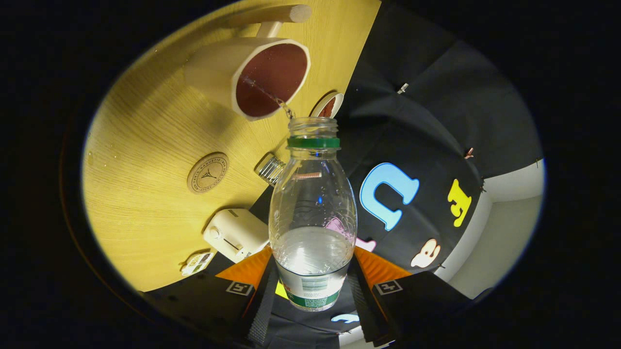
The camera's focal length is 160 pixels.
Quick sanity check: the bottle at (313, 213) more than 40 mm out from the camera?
yes
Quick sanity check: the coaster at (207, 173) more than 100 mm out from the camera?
yes
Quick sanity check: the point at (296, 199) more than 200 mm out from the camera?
no
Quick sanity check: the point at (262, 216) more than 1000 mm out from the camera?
no
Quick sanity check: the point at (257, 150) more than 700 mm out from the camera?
no
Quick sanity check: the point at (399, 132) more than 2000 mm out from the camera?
no
